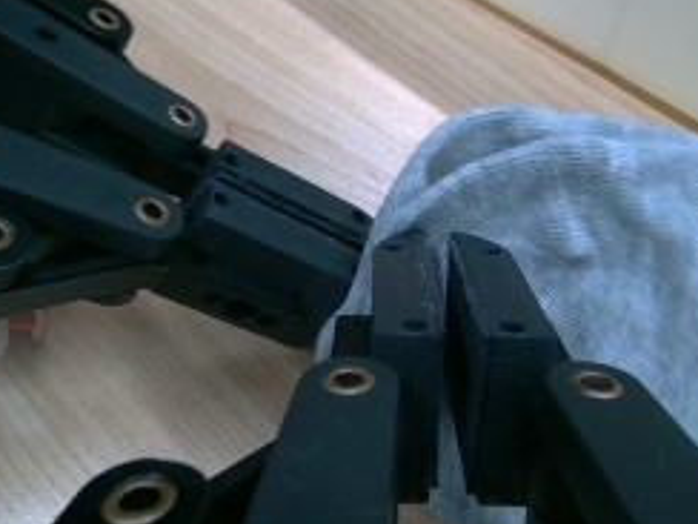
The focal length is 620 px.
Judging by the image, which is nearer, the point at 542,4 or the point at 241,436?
the point at 241,436

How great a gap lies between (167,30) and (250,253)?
0.408ft

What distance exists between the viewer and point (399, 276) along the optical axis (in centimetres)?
8.3

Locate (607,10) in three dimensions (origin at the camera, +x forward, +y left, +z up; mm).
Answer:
(158, -68, 66)

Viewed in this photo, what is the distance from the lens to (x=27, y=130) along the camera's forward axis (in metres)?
0.104

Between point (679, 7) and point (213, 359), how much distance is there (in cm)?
13.5

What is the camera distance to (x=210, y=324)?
0.141 m

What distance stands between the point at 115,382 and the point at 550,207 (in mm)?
97

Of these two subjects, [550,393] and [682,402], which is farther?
[682,402]

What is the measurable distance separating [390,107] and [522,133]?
0.084m

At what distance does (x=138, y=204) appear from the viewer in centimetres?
9.0

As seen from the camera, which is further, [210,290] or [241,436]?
[241,436]

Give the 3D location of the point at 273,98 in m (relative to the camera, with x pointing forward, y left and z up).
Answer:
(0.178, 0.021, 0.046)

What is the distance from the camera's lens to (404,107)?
0.571 feet

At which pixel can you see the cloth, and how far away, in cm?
(642,247), 8.9 cm

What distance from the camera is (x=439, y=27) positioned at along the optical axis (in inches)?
7.51

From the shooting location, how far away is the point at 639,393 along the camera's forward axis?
0.064m

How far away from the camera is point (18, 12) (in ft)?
0.319
